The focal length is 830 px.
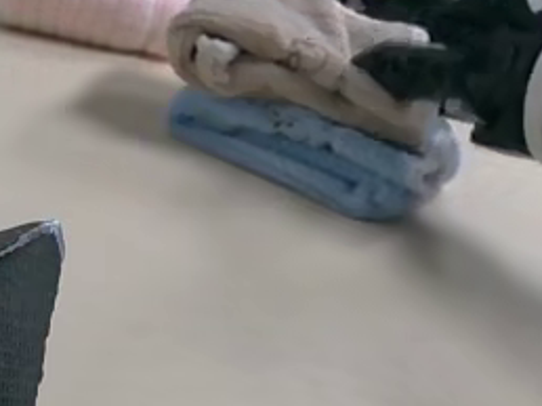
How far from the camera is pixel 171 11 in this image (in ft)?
1.929

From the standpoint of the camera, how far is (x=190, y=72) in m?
0.443

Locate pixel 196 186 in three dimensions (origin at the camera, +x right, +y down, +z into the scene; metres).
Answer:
(-0.036, -0.008, 0.404)

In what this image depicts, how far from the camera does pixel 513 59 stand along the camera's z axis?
365 mm

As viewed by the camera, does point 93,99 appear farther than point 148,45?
No

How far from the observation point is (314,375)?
0.880 ft

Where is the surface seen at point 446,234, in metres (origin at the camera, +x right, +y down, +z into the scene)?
(0.091, 0.016, 0.427)

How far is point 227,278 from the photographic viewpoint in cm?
31.9

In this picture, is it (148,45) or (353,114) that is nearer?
(353,114)

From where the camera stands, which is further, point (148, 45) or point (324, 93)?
point (148, 45)

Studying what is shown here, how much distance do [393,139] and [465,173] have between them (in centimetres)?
12.2

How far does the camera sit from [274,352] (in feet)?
0.905

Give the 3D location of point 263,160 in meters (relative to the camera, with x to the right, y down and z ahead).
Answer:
(-0.004, -0.023, 0.439)

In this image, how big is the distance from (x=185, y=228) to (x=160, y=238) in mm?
18

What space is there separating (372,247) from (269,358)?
0.431 feet

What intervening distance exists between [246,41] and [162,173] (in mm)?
84

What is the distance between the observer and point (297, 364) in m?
0.272

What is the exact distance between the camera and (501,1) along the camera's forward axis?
0.379 meters

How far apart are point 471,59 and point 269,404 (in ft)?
0.684

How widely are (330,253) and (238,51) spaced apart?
13.0 cm

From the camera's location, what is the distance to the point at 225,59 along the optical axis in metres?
0.429
